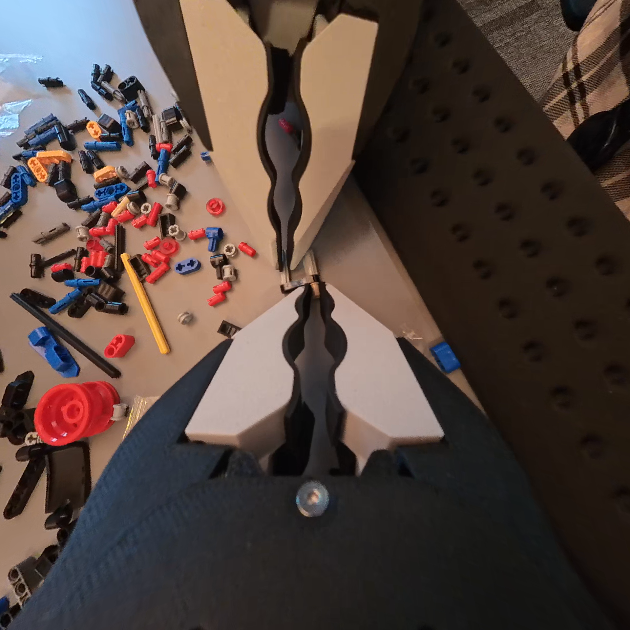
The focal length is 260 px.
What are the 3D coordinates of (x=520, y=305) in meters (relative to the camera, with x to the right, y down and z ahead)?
(0.096, -0.005, 0.123)

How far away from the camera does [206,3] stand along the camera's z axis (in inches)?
3.17

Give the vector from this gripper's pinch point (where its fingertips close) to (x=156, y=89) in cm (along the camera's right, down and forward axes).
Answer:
(-11.5, -14.8, 4.0)

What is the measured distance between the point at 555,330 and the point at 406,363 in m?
0.087

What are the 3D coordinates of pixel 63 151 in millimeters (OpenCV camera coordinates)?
(-174, -113, 183)

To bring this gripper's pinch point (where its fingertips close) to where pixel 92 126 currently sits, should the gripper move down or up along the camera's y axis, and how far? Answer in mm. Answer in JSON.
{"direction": "up", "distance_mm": 119}

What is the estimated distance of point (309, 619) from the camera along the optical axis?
1.45 inches

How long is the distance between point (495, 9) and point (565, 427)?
157.5cm

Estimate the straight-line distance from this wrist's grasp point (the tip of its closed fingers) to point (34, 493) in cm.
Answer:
20.1

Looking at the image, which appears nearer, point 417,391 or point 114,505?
point 114,505

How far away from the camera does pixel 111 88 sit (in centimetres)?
18.9

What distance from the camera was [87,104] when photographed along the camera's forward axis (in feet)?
0.623

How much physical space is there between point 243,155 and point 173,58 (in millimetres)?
33

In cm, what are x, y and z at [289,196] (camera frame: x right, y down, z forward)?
(-1.6, -7.4, 16.6)

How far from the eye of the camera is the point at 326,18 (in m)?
0.098

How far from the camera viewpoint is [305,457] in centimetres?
14.0

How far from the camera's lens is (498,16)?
97.8 cm

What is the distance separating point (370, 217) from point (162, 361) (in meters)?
0.151

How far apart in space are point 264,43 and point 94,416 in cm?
18.3

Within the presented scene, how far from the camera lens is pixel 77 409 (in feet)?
0.482

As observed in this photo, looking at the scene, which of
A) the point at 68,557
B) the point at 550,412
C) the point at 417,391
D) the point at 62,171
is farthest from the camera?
the point at 62,171

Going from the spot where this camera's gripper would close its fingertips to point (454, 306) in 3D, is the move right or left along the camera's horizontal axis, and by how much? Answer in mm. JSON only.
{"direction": "right", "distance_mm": 70}

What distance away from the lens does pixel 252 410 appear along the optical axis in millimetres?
69

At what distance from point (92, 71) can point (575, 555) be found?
15.82 inches

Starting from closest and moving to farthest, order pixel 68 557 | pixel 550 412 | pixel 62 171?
pixel 68 557, pixel 550 412, pixel 62 171

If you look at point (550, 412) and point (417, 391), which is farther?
point (550, 412)

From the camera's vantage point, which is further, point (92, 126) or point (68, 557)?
point (92, 126)
